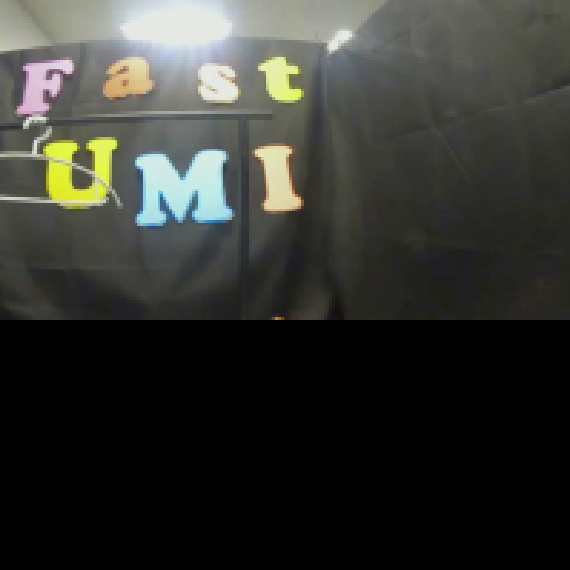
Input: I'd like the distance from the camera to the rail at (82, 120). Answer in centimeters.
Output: 49.6 cm.
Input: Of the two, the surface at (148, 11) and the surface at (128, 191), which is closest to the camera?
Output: The surface at (128, 191).
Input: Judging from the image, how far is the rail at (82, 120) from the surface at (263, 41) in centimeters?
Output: 114.0 cm.
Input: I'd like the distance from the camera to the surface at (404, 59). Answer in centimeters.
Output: 94.1 cm.
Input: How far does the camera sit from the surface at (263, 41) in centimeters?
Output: 144.4 cm.
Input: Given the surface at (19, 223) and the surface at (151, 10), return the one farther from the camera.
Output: The surface at (151, 10).
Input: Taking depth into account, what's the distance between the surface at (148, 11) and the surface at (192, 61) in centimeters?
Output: 176.1 cm.
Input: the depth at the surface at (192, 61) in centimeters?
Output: 129.4 cm.
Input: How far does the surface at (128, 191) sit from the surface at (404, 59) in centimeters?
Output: 109.3 cm.
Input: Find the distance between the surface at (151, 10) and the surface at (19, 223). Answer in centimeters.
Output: 246.3 cm.
